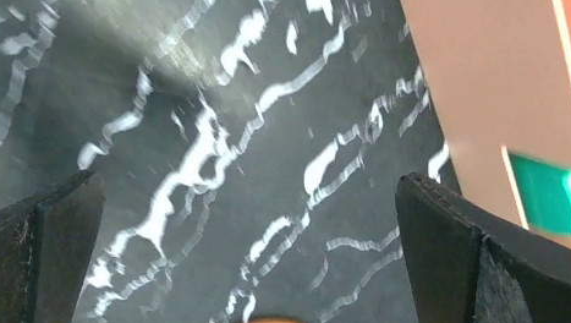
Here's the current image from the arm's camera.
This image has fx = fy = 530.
**Question:** For this image, determine the depth of pixel (401,149).
**Answer:** I'd estimate 27.6 centimeters.

**Question:** Depth estimate for pixel (525,253), please.
**Answer:** I'd say 8.8 centimeters.

**Question:** closest to cam between pixel (47,296) and pixel (356,242)?
**Answer:** The closer one is pixel (47,296).

**Question:** quick q: pixel (232,204) farther from cam than pixel (478,187)?
**Answer:** no

**Question:** From the viewpoint of this shot, is pixel (390,33) under 10 centimeters away?
**Answer:** no

